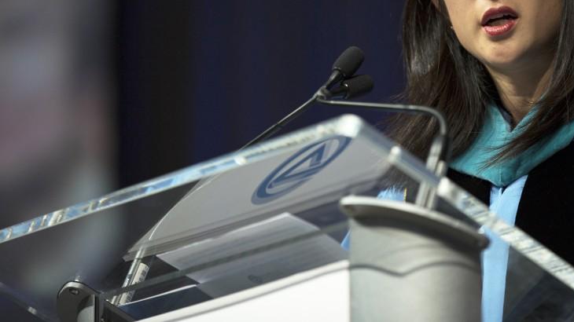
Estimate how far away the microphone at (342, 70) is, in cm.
440.5
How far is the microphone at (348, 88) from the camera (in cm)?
440.3
